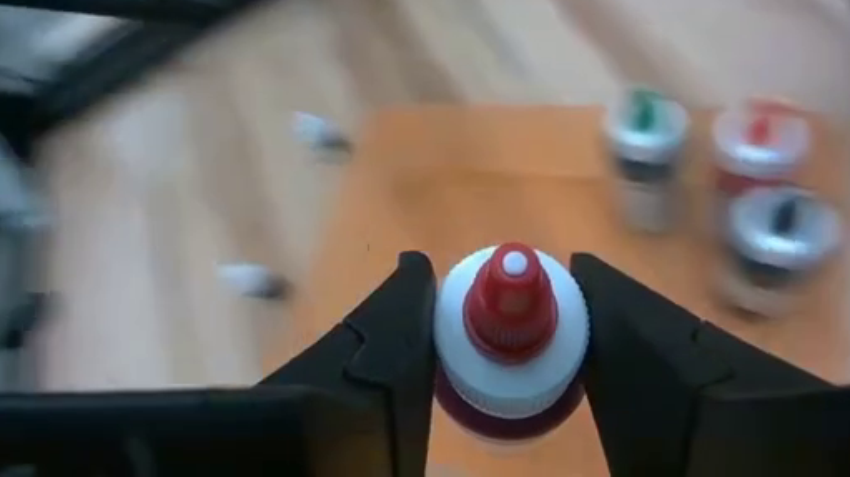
Point to a white collar. Not visible? Then just say none.
Answer:
[513, 381]
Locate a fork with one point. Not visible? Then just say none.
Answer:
none
